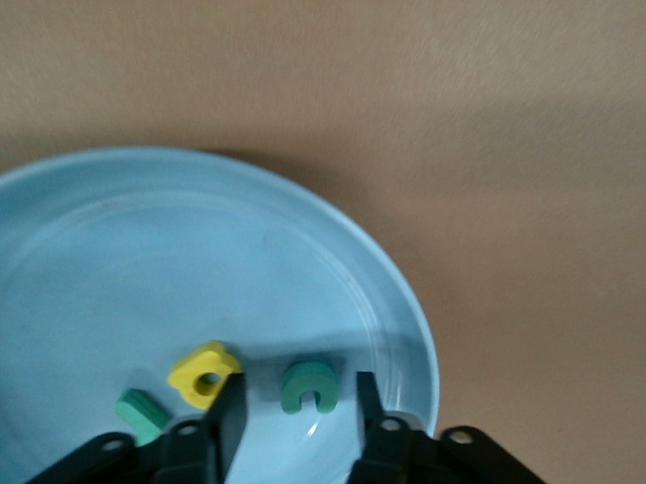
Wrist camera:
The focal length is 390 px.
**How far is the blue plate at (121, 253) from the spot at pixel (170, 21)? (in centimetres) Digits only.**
8.2

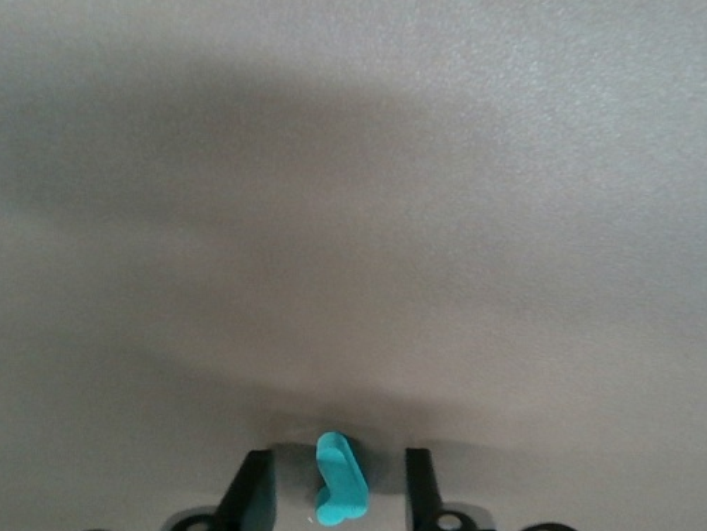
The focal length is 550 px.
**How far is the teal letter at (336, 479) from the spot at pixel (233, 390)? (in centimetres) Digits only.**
4.0

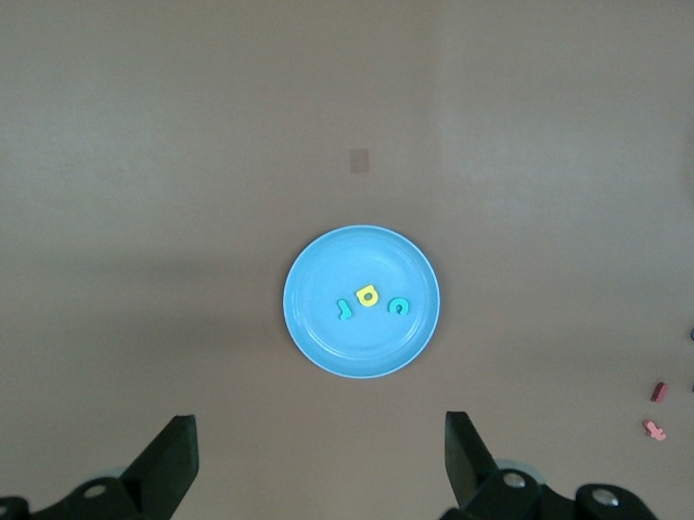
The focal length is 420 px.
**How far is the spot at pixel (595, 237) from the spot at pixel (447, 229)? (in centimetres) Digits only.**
19.9

